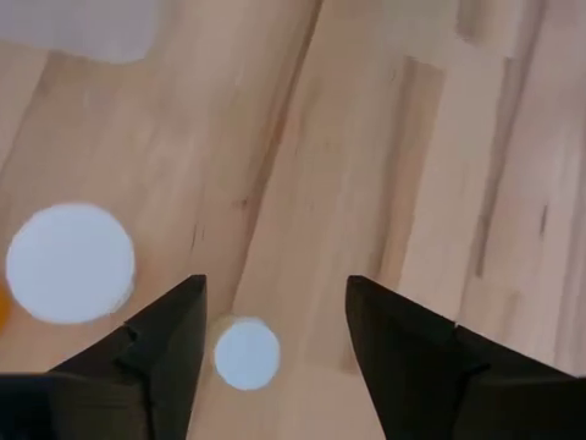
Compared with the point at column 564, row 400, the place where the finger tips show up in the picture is higher.
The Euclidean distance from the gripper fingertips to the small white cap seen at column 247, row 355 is 0.06 meters.
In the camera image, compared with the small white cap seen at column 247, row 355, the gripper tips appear higher.
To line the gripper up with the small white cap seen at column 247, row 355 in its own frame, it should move 0.01 meters to the left and 0.05 meters down.
